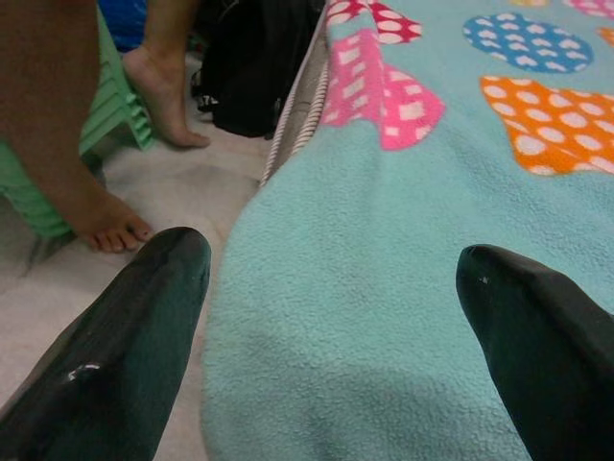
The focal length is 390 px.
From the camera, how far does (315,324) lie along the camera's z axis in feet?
0.540

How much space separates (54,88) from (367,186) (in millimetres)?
410

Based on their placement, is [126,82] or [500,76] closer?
[500,76]

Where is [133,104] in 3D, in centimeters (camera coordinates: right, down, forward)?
(-37.1, -26.0, 81.6)

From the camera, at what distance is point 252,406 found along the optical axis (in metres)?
0.162

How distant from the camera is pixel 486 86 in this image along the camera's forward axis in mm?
338

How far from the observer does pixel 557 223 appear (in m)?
0.221

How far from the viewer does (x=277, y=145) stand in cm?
35.6

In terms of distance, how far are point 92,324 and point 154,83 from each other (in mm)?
833

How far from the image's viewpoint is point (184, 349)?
0.283 ft

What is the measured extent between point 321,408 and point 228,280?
0.066 meters

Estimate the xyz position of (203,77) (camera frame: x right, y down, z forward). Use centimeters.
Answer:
(-25.9, -36.3, 94.1)

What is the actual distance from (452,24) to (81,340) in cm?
48.1

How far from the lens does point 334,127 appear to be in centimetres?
25.4

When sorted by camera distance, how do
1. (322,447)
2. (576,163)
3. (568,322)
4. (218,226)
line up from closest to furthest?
(568,322) → (322,447) → (576,163) → (218,226)

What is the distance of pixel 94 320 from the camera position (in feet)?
0.206

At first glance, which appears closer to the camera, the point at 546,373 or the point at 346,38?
the point at 546,373

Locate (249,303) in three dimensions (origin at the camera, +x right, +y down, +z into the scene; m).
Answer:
(-0.027, 0.032, 0.169)

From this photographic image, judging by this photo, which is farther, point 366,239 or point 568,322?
point 366,239

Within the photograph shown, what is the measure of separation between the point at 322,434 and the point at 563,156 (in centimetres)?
23.5

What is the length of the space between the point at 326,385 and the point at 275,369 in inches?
0.86

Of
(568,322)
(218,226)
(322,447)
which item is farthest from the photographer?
(218,226)

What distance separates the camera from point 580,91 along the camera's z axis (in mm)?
351
